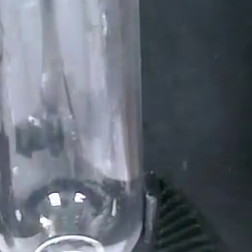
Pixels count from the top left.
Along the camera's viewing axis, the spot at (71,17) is 104 mm out.
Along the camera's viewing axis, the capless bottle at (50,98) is 108 mm out.
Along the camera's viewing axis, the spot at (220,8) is 161 mm out.
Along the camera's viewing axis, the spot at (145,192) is 127 mm out.
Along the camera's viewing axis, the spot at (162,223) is 113 mm out.
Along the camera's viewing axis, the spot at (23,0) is 101 mm out.
